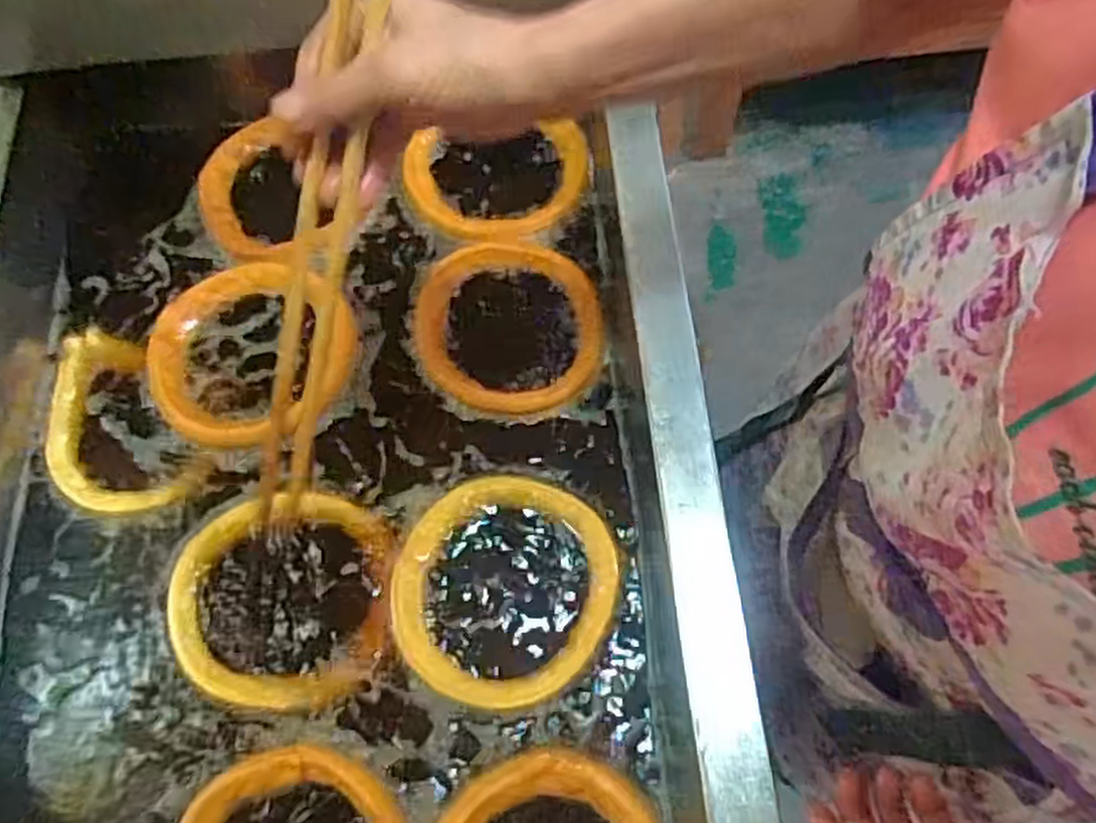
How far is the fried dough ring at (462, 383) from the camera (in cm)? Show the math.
Endpoints: (410, 332), (605, 332)
Actual span ≈ 15.9 cm
Span in pixels = 605 − 410 = 195 px
Focal length ≈ 800 px
Depth = focal length × actual span ÷ span in pixels = 800 × 15.9 ÷ 195 = 65.2 cm
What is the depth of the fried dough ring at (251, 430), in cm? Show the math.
Endpoints: (146, 355), (356, 355)
Actual span ≈ 17.2 cm
Span in pixels = 356 − 146 = 210 px
Depth = focal length × actual span ÷ span in pixels = 800 × 17.2 ÷ 210 = 65.5 cm
